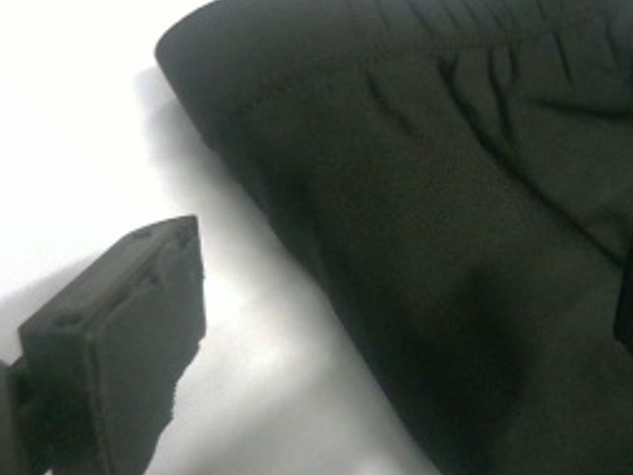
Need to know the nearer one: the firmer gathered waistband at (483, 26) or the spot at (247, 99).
the spot at (247, 99)
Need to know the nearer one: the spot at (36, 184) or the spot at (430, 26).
the spot at (36, 184)
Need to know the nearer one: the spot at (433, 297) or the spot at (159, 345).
the spot at (159, 345)
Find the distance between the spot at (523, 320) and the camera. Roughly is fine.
approx. 0.12m
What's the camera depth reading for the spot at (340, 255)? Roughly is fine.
approx. 0.11m
